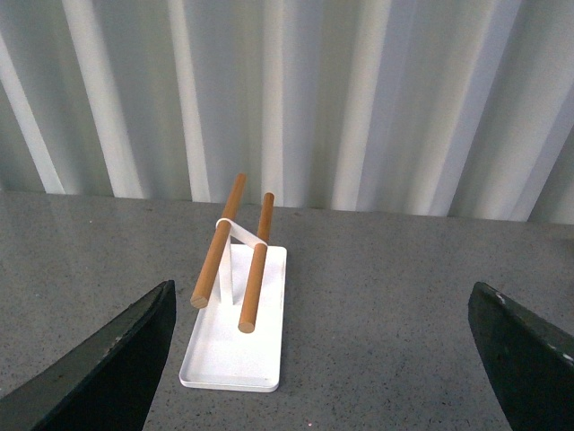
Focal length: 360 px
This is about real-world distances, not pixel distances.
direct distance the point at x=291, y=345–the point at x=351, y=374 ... 76 mm.
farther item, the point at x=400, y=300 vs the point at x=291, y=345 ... The point at x=400, y=300.
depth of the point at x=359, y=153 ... 633 mm.
